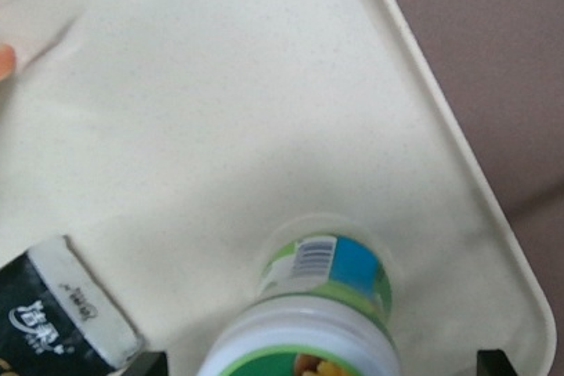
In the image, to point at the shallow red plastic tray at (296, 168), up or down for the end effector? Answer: No shallow red plastic tray visible
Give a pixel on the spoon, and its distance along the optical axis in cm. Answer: Not in this picture
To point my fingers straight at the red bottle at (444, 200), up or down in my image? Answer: Not in this picture
Horizontal alignment with the tray at (191, 118) requires moving which way, left or right? Answer: Left
